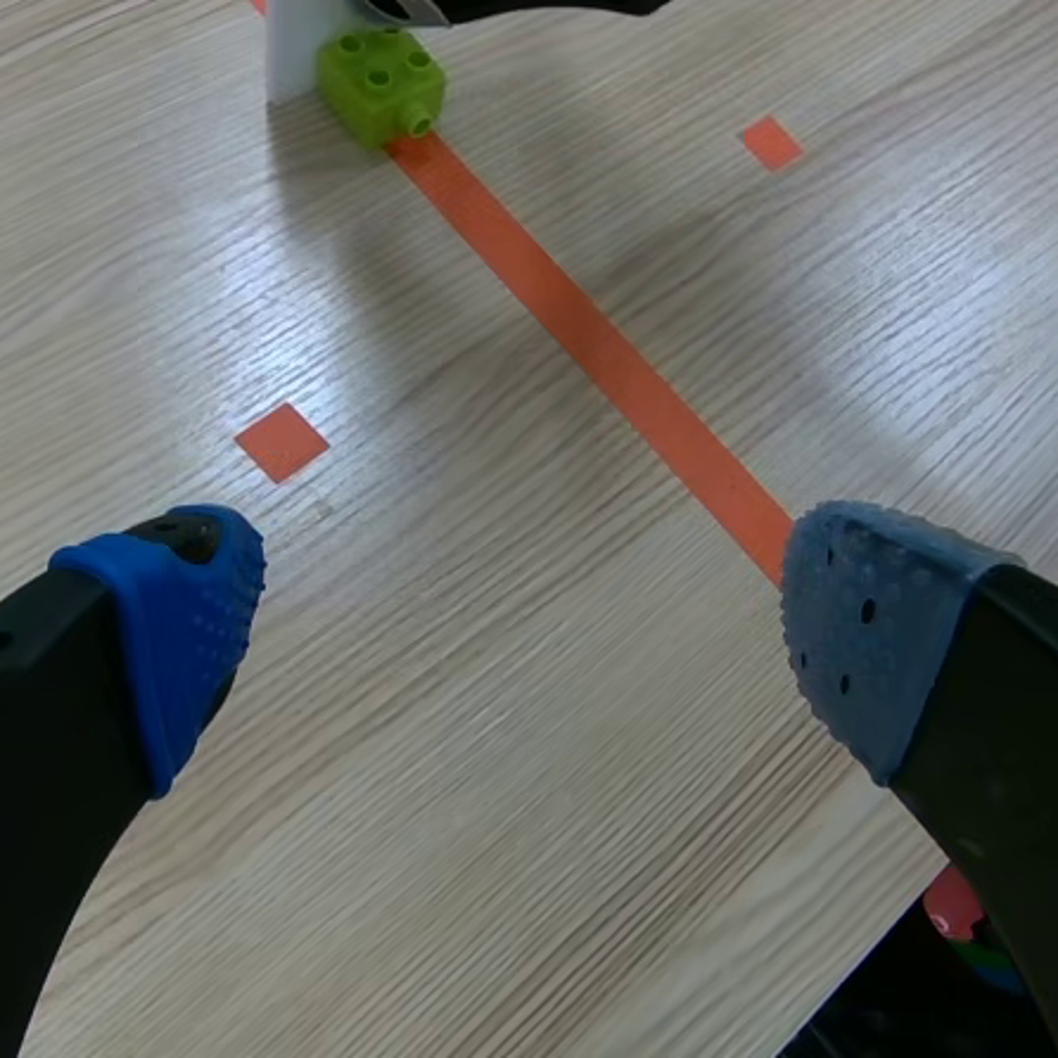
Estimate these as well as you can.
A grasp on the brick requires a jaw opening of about 4 cm.
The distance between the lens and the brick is 31 cm.
